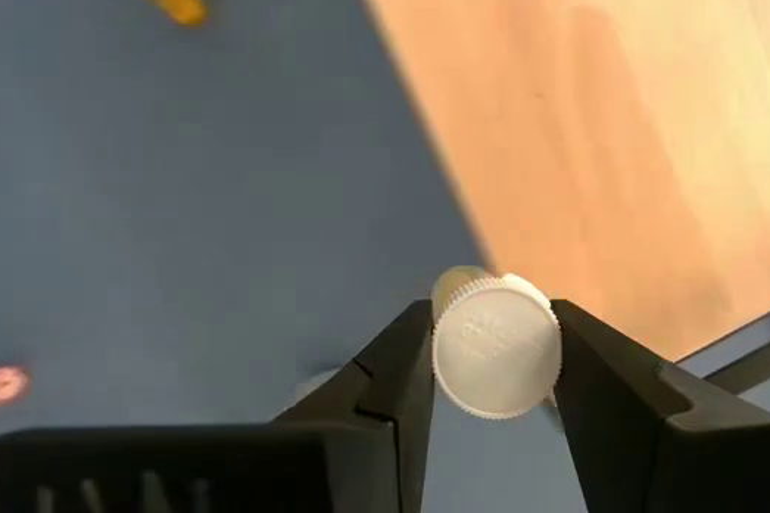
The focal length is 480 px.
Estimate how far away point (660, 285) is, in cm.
18.8
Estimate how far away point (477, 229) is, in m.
0.18
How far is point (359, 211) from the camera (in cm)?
31.9
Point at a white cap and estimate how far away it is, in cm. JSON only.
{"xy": [498, 338], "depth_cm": 9.1}
